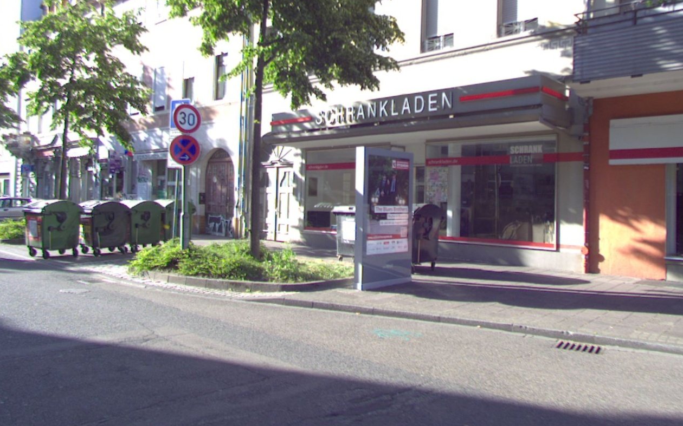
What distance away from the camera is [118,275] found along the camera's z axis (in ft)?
37.0

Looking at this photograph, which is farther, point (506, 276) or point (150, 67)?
point (150, 67)

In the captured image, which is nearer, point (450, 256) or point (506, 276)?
point (506, 276)

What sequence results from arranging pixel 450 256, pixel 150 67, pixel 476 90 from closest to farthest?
pixel 476 90, pixel 450 256, pixel 150 67

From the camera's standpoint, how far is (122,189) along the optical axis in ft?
88.8

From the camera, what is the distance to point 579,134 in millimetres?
11585

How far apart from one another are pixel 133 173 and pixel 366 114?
16.8m

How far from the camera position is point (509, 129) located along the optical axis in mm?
12105

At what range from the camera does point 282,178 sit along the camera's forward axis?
752 inches

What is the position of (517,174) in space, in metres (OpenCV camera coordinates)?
(5.72, -1.22, 17.25)

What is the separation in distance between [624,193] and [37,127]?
1436 inches

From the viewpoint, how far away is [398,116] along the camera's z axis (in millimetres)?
13338

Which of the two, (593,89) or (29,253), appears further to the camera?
(29,253)

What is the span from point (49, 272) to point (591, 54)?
11647 mm

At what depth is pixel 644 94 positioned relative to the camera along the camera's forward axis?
34.9ft

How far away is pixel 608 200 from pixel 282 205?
11.1m

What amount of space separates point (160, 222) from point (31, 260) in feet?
11.2

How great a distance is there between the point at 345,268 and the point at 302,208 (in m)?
6.67

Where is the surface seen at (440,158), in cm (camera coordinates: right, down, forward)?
(277, -149, 1488)

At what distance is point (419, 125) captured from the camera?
41.6 ft

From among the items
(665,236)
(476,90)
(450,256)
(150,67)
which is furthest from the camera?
(150,67)

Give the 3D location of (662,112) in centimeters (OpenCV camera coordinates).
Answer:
(640, -194, 1044)

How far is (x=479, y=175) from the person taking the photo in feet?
62.6
